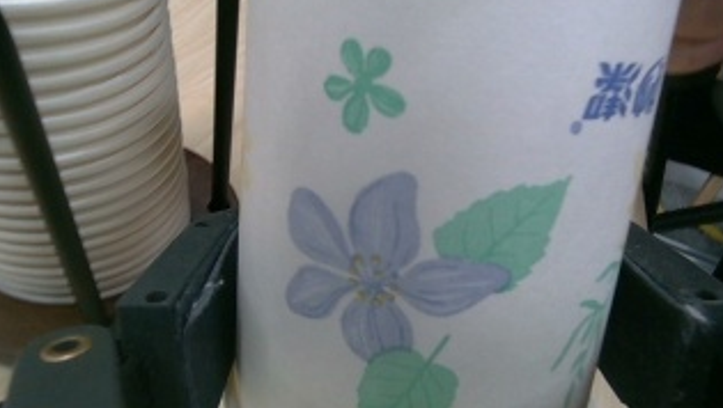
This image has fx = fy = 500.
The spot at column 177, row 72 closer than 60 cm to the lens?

yes

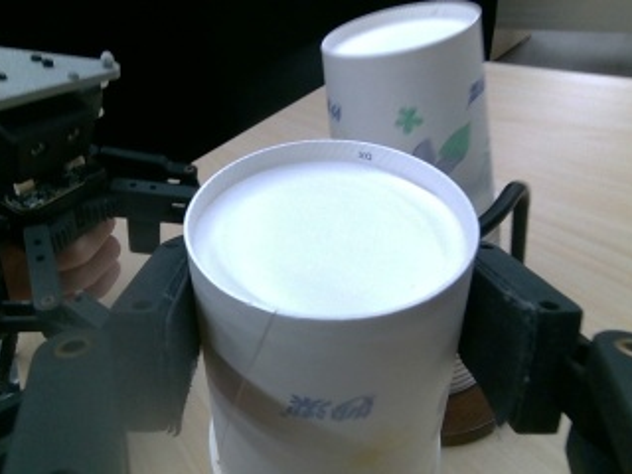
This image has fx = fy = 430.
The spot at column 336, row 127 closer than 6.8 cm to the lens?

no

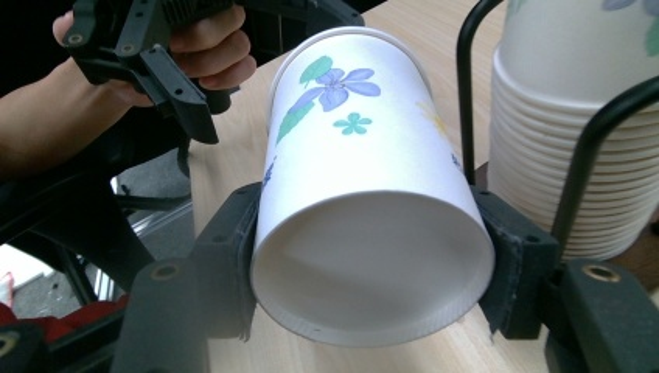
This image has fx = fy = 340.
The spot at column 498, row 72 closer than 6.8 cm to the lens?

no

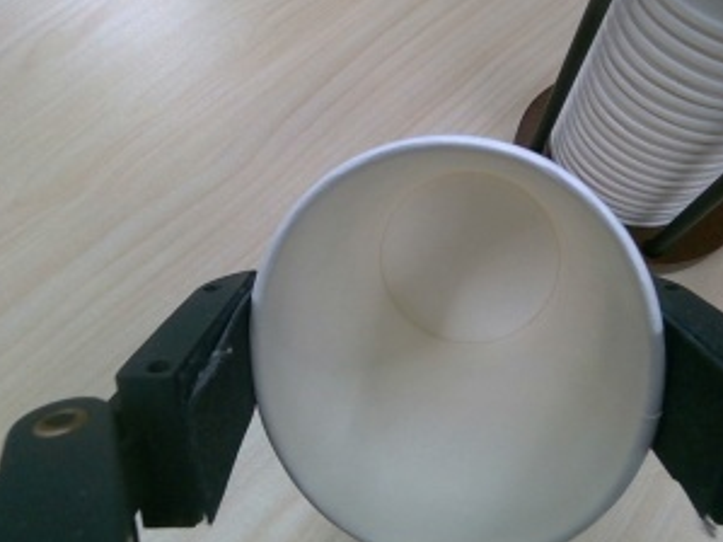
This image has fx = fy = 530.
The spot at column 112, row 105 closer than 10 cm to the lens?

no

